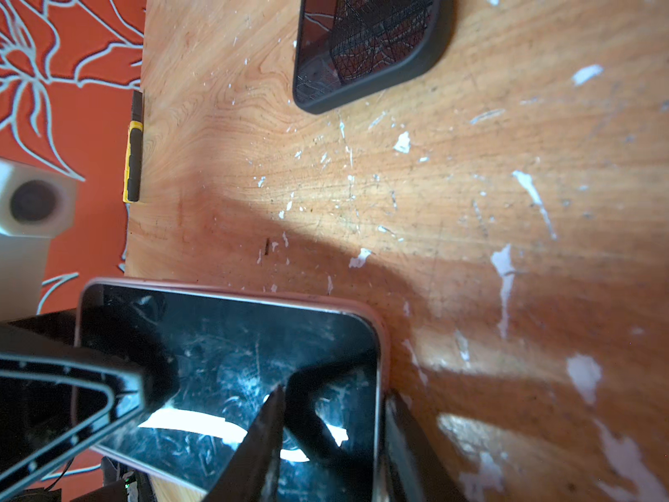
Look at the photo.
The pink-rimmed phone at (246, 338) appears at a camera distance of 0.11 m.
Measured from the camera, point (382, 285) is 0.11 m away.
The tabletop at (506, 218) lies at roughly 0.08 m from the camera.
